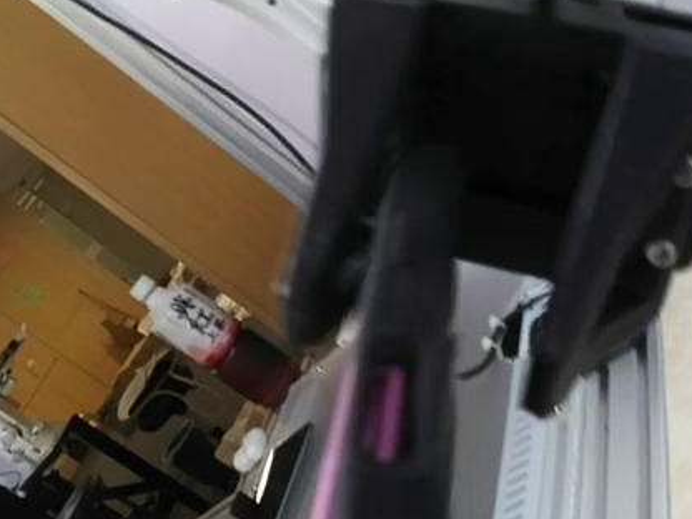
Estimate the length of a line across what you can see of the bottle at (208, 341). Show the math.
True size ~ 7.1 cm
Opposite edges: (194, 362), (228, 314)
Size in pixels = sqrt((228 - 194)**2 + (362 - 314)**2) = 59 px
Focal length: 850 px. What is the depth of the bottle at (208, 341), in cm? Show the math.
Distance = focal length * true size / size in pixels = 850 * 7.1 / 59 = 102.3 cm
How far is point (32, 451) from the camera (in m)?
3.187
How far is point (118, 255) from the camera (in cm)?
542.1
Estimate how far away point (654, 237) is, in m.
0.180
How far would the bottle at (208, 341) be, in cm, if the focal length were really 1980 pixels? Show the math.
Distance = focal length * true size / size in pixels = 1980 * 7.1 / 59 = 238.3 cm
